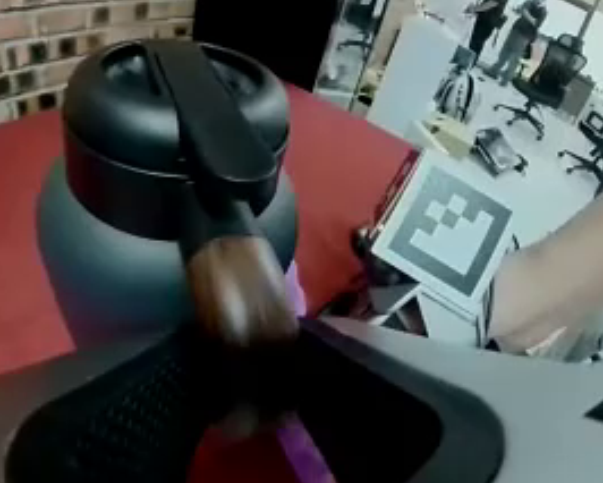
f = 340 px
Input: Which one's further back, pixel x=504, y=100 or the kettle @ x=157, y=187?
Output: pixel x=504, y=100
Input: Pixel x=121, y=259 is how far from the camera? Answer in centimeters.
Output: about 9.3 cm
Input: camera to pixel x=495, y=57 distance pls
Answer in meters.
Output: about 4.105 m
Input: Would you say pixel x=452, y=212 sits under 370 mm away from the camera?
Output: yes
